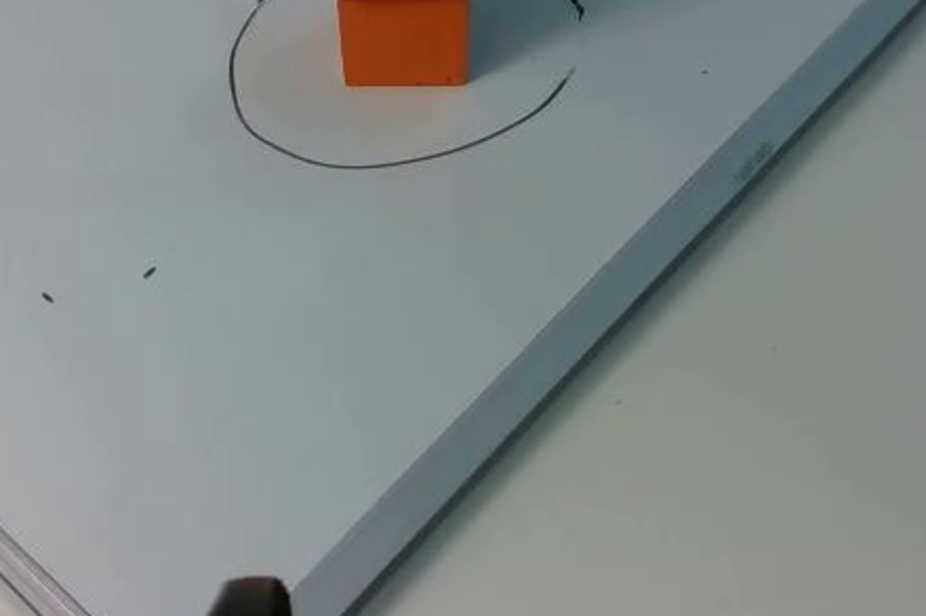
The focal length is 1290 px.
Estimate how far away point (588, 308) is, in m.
0.451
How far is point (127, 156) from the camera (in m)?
0.504
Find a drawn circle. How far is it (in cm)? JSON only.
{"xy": [295, 106], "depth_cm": 51.1}
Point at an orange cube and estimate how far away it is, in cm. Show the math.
Location: (398, 43)
Edges: (341, 40), (466, 40)
Span in pixels = 466 - 341 = 125 px
Physical span ≈ 4.7 cm
Depth = focal length * physical span / span in pixels = 1290 * 4.7 / 125 = 48.5 cm
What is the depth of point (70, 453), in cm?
43.0
